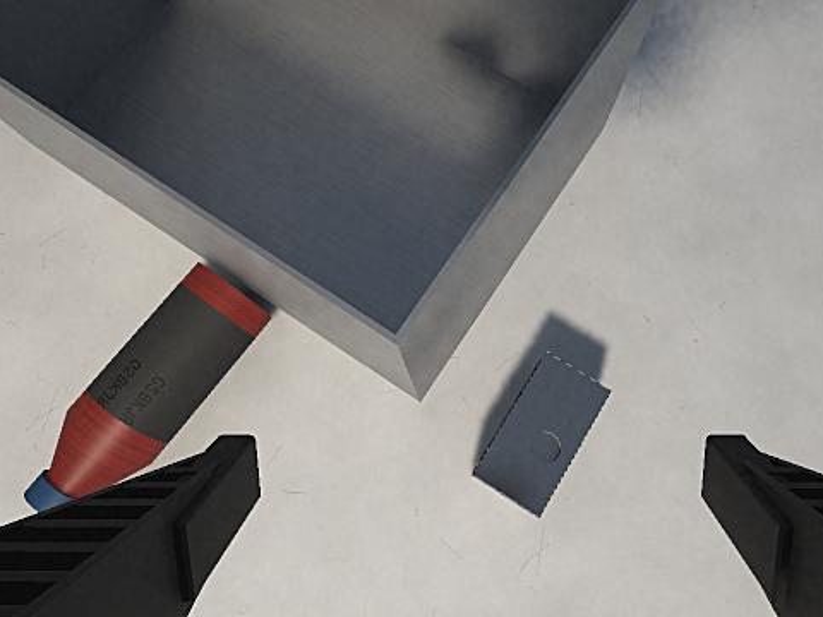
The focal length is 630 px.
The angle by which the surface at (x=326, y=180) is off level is 0°.
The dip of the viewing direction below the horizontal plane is 75°.
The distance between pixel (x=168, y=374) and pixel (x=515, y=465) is 7 inches.
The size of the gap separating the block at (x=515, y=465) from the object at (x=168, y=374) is 6 inches.
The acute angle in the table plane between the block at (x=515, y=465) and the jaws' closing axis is 58°.
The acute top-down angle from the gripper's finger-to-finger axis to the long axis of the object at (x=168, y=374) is 54°.
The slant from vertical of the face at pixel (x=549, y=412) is 90°.
